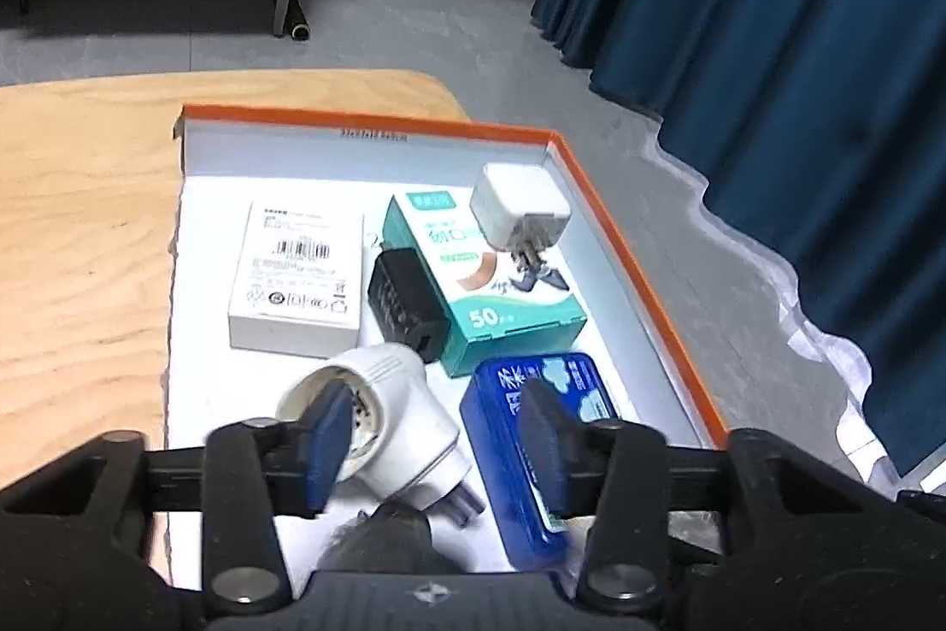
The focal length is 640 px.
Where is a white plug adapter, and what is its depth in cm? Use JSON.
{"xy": [392, 416], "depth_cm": 21.8}
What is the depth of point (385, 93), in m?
0.487
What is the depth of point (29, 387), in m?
0.236
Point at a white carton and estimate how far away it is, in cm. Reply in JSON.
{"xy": [295, 280], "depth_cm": 28.5}
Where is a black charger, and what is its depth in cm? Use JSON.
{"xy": [407, 301], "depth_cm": 28.6}
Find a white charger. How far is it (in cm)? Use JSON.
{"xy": [522, 207], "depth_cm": 31.1}
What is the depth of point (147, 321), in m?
0.282
